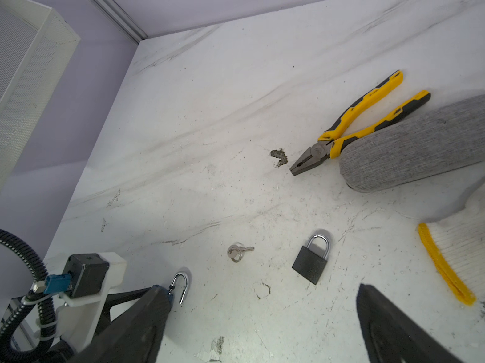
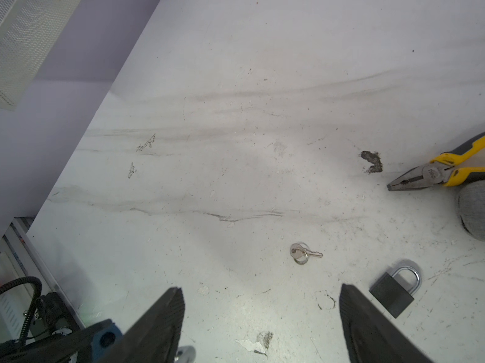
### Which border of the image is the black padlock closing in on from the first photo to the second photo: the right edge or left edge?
right edge

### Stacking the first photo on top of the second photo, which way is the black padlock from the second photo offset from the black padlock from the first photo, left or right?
right

